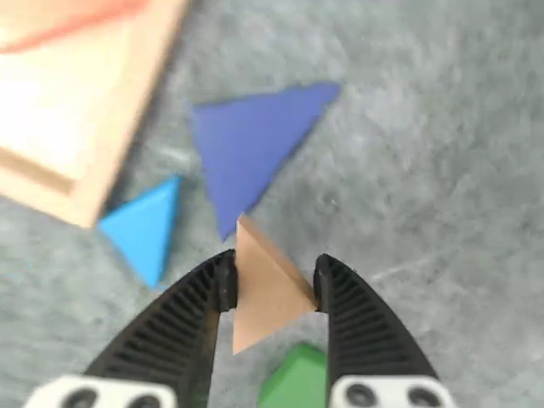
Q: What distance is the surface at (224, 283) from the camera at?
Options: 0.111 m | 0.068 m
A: 0.111 m
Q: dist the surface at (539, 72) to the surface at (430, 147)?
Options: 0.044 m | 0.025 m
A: 0.044 m
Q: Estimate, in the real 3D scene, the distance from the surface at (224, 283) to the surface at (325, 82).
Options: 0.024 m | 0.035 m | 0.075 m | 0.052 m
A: 0.075 m
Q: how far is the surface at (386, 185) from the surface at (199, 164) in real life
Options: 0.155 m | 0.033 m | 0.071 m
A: 0.071 m
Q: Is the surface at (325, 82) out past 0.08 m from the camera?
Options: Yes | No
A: Yes
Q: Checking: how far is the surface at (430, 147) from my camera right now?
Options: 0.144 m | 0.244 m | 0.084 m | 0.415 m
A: 0.144 m
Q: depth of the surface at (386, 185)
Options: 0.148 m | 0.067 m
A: 0.148 m
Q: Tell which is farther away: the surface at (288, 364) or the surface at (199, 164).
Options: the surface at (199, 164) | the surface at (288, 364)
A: the surface at (288, 364)
